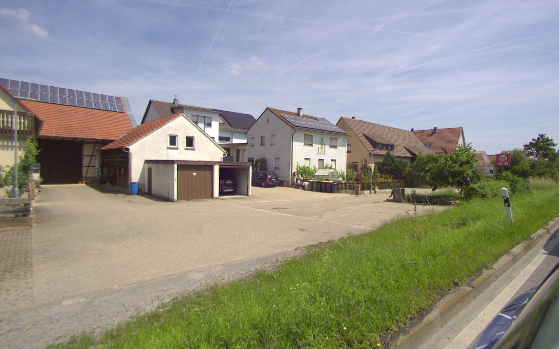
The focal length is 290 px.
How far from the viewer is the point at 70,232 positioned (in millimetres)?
8763

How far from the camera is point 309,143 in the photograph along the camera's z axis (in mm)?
35026

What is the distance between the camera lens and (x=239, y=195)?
70.8ft

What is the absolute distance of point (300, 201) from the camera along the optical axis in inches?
788

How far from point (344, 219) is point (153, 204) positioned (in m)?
11.2

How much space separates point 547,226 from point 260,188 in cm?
2466

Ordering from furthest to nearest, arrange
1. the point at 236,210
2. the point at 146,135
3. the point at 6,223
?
the point at 146,135, the point at 236,210, the point at 6,223

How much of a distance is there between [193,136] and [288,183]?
1241 centimetres

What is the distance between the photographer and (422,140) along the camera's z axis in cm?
7154

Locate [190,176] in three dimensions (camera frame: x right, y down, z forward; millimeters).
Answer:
(-5556, 368, 18927)

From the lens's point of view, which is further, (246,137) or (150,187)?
(246,137)

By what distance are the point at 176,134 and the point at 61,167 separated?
46.8 feet

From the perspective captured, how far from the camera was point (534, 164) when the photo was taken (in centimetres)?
3862

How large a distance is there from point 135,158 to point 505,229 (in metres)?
22.4

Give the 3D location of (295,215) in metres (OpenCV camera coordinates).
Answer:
(0.93, 1.99, 13.60)

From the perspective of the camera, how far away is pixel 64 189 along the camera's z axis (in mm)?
23749

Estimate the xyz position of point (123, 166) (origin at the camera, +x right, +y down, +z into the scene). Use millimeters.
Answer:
(-12191, -362, 23106)

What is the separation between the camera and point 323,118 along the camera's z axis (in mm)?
41292

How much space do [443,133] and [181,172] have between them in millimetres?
69012

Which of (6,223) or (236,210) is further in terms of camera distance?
(236,210)

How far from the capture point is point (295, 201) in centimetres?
1998

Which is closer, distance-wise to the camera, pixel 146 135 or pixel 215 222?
pixel 215 222

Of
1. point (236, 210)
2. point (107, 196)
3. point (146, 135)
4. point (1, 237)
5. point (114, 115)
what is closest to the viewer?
point (1, 237)
